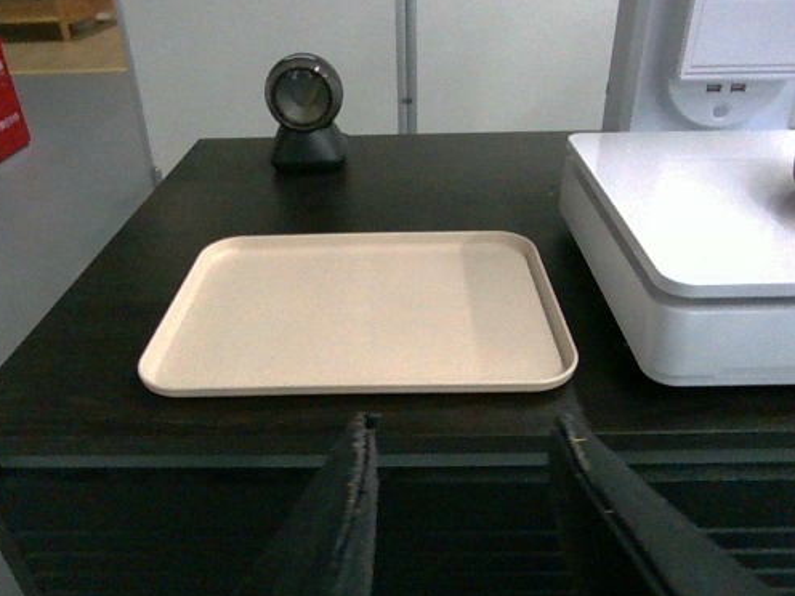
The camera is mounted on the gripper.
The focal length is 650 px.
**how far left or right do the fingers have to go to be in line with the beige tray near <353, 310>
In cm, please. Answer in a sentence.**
The lateral move that lines the hand up with the beige tray near <353, 310> is 4.5 cm left.

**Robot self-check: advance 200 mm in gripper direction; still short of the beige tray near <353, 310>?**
Yep.

